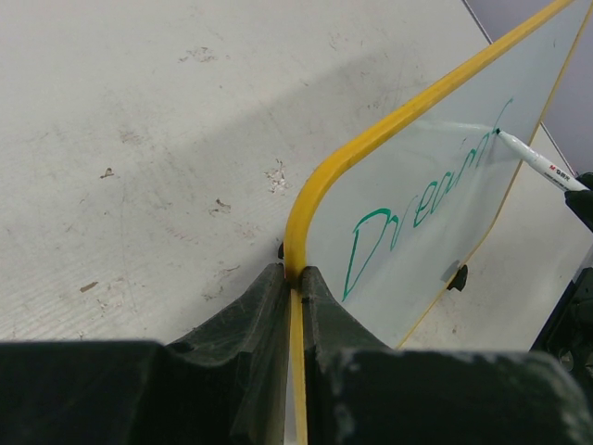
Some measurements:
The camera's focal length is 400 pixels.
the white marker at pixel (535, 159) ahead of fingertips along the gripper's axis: 12.6cm
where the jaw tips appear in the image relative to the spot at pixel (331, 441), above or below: Above
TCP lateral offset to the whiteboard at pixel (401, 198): Right by 4.8cm
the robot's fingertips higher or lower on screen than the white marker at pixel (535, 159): Lower
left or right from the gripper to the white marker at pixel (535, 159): Right
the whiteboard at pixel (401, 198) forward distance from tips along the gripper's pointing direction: 4.6cm
